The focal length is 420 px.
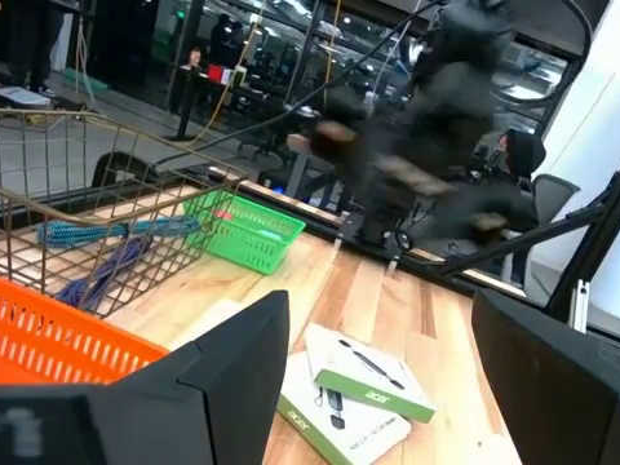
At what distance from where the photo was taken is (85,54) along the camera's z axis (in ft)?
13.619

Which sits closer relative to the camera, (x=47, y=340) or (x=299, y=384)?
(x=47, y=340)

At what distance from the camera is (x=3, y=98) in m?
3.382

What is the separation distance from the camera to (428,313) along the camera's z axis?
2.055 ft

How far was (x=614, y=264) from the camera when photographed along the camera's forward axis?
3.557 m

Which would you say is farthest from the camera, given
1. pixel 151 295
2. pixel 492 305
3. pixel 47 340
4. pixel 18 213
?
pixel 18 213

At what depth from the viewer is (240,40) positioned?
3842 millimetres

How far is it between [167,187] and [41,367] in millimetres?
483

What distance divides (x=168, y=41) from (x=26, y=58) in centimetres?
113.5

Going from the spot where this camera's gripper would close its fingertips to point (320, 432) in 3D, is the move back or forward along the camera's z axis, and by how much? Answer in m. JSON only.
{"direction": "forward", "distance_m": 0.205}

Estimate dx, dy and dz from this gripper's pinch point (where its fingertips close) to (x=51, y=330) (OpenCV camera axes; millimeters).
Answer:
(-194, 46, 188)

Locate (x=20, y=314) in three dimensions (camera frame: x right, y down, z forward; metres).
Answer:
(-0.196, 0.056, 0.300)

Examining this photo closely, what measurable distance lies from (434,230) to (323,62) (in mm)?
3703

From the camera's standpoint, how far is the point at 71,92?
155.37 inches

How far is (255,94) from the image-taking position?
3931 millimetres

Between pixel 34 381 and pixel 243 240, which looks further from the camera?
pixel 243 240

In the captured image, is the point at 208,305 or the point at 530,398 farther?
the point at 208,305

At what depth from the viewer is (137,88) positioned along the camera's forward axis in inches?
165.24

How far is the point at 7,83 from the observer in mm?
3660

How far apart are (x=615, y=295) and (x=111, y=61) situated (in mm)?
5188

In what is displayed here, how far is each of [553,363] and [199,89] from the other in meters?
4.302

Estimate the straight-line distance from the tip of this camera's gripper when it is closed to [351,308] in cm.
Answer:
46.0

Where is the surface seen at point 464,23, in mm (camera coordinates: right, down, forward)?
(121, -164, 318)

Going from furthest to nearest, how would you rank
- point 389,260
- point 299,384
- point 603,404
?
point 389,260
point 299,384
point 603,404

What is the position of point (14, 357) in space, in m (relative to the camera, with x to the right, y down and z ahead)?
(-0.201, 0.086, 0.303)

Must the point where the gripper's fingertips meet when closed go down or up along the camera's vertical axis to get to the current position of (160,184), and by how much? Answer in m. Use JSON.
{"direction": "up", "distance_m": 0.101}

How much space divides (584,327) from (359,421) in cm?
52.5
